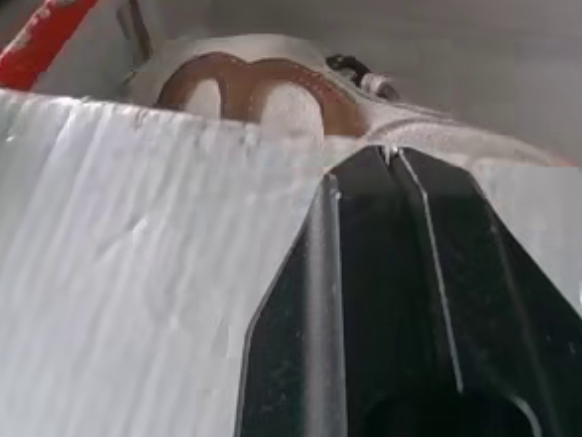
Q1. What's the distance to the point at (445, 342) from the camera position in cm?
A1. 6cm

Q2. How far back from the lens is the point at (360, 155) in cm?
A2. 9cm

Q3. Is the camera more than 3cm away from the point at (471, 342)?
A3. Yes

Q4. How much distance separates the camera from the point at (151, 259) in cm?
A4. 12cm

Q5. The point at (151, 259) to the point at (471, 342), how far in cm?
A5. 7cm

